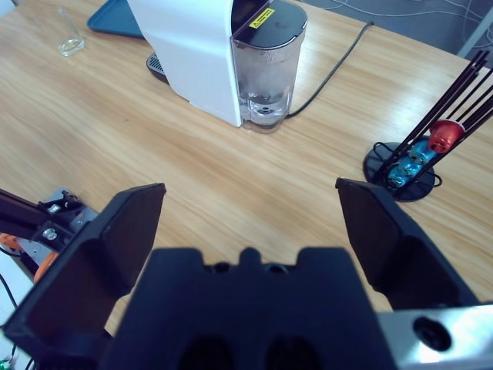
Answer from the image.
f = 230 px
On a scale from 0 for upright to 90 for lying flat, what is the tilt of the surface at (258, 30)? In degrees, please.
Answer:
89
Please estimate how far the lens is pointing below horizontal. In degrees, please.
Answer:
64
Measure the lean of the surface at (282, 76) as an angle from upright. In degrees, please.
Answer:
4
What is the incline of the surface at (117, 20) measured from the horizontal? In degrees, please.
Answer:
0
